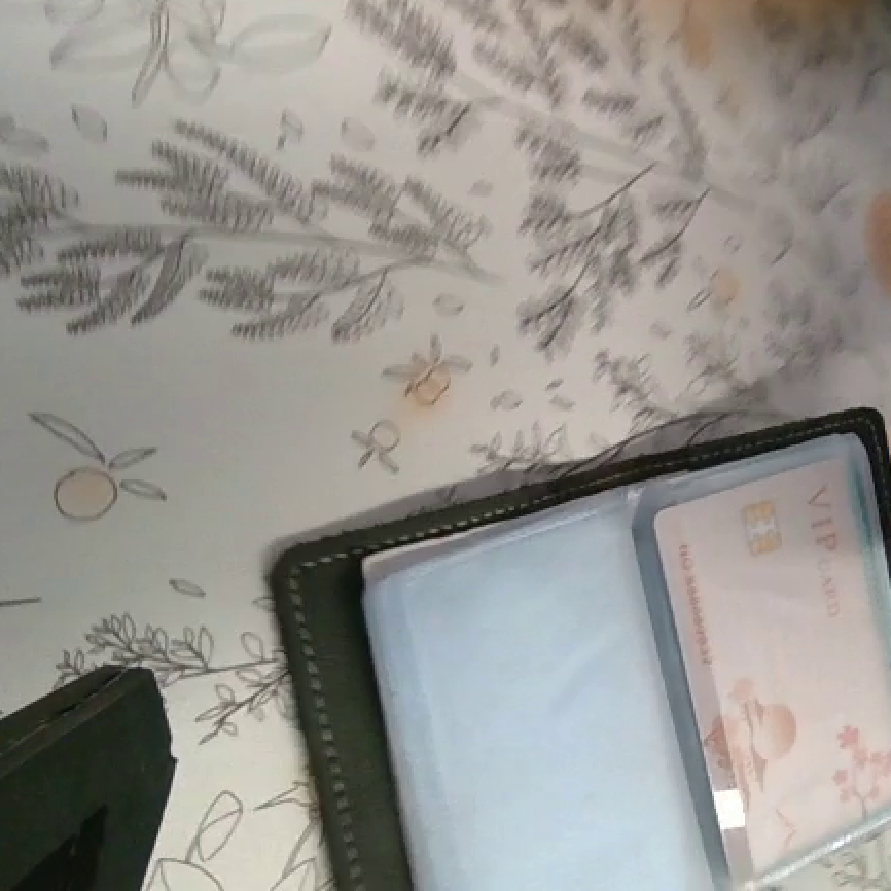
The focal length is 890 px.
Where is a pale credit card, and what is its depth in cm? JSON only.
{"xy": [766, 556], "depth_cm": 20.7}
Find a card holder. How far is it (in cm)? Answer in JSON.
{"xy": [317, 573], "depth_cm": 15.4}
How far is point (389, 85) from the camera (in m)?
0.18
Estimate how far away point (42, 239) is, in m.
0.14
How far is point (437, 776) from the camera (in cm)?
15.9
